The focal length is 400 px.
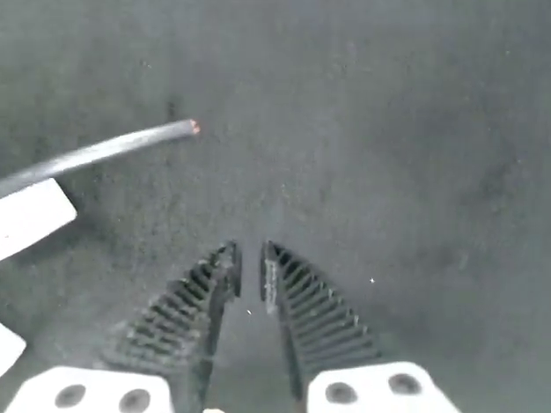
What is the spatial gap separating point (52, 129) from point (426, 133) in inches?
8.39

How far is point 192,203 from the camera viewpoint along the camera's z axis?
232 mm

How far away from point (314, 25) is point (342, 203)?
0.10 m

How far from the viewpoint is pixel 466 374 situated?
25.7cm

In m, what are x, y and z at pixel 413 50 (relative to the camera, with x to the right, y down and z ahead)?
(0.079, -0.089, 0.227)

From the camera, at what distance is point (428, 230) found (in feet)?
0.80

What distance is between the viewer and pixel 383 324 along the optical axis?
9.75 inches

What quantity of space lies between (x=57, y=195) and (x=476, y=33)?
10.07 inches

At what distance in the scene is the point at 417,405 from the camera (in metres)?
0.07

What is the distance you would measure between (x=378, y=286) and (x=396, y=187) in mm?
62

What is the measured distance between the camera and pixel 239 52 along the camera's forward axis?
222 mm

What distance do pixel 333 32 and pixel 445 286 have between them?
16.8cm

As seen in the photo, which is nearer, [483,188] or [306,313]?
[306,313]

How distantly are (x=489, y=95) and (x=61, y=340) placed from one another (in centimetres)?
29.2

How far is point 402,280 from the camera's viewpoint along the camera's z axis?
24.6 cm

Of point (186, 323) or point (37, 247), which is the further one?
point (37, 247)

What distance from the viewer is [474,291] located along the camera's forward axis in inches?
9.84

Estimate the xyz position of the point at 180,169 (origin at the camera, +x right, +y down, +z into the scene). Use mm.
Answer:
(-54, -21, 229)

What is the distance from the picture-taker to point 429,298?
0.25 metres

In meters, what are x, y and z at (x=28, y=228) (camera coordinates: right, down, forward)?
(-0.137, 0.012, 0.224)
